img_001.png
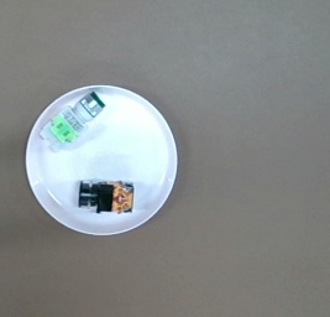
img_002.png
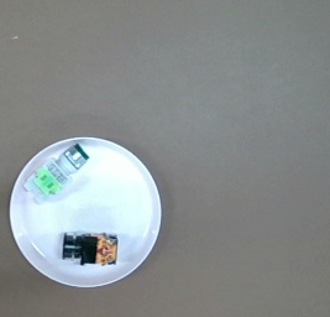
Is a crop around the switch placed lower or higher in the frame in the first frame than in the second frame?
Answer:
higher
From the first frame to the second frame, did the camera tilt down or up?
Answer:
up
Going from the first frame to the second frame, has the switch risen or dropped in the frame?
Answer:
dropped
